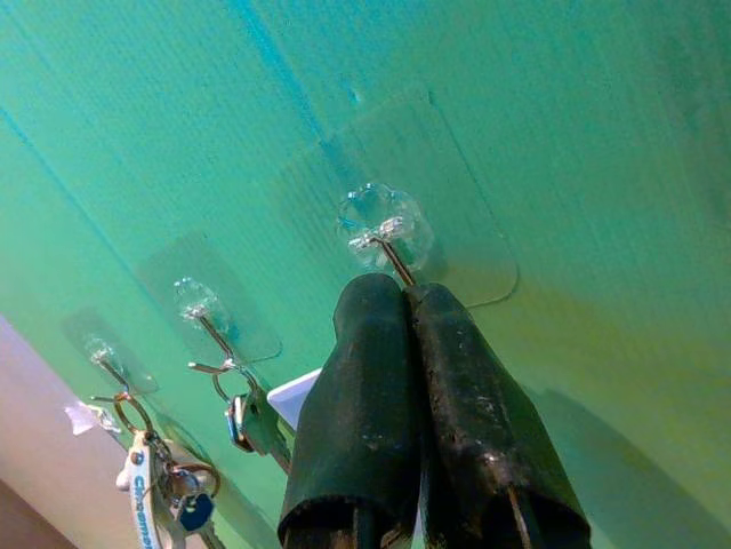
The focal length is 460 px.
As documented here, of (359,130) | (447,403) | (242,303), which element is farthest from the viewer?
(242,303)

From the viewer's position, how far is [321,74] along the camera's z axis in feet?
0.348

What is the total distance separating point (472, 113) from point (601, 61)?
2.5cm

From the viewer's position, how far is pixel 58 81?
0.146 meters

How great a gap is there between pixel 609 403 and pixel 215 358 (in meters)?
0.150

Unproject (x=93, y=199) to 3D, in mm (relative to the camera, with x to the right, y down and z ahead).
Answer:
(-104, -25, 172)

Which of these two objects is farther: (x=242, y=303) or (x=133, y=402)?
(x=133, y=402)

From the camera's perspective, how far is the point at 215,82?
0.120 meters

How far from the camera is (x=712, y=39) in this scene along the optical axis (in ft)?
0.241

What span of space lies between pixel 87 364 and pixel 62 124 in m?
0.159

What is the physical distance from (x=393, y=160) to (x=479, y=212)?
0.93 inches

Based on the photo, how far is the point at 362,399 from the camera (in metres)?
0.061

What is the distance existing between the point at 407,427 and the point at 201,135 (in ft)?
0.353

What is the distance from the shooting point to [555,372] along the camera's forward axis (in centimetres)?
12.1

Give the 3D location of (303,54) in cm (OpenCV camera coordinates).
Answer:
(-1.5, -4.9, 10.5)

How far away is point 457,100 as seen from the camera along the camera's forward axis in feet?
0.314

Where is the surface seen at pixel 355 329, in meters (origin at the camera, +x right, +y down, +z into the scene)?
(-0.002, 0.010, 0.074)

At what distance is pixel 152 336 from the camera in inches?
8.30

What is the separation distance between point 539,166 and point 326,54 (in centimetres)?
5.3

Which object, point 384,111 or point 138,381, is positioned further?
point 138,381

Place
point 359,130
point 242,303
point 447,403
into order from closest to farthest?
1. point 447,403
2. point 359,130
3. point 242,303

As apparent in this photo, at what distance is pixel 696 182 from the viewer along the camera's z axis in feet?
0.279
